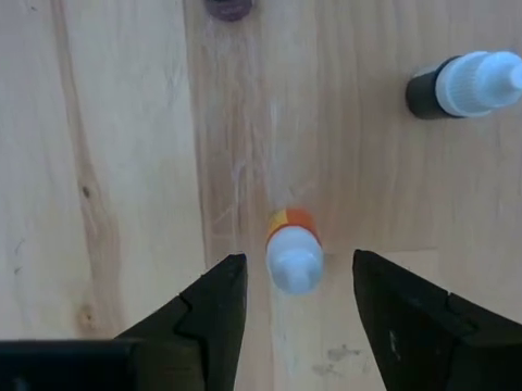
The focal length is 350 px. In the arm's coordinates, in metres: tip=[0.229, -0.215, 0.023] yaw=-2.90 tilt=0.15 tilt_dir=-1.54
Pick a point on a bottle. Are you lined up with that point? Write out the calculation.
Bottle: pixel (293, 250)
Going straight down, the gripper lands at: (297, 260)
Offset right in the picture ≈ -0.002 m
Offset up in the picture ≈ 0.006 m
Picture right, in the arm's axes = (cos(yaw), sin(yaw)) = (cos(-2.90), sin(-2.90)) = (-0.971, -0.239)
Picture up, in the arm's axes = (-sin(yaw), cos(yaw)) = (0.239, -0.971)
Move = offset right × picture right + offset up × picture up = -0.002 × (-0.971, -0.239) + 0.006 × (0.239, -0.971) = (0.003, -0.005) m
New position = tip + move = (0.229, -0.215) + (0.003, -0.005) = (0.232, -0.220) m
Distance to move = √(0.003² + (-0.005)²) = 0.006 m
Lined up (within 0.02 m)? 0.006 < 0.02, so yes
